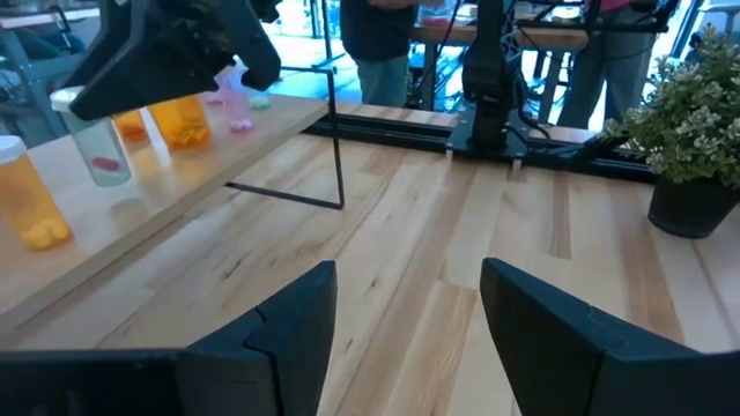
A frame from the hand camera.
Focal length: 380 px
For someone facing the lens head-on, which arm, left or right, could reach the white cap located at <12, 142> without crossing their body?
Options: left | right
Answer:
right
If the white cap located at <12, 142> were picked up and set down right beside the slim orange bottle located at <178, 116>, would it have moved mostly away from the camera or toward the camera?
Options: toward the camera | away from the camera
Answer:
away from the camera
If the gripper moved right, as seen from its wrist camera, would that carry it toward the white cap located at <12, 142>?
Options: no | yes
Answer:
no
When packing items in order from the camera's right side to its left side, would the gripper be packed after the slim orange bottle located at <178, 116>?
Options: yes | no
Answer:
no
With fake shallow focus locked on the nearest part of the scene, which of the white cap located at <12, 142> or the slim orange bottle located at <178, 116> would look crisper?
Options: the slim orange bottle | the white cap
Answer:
the white cap
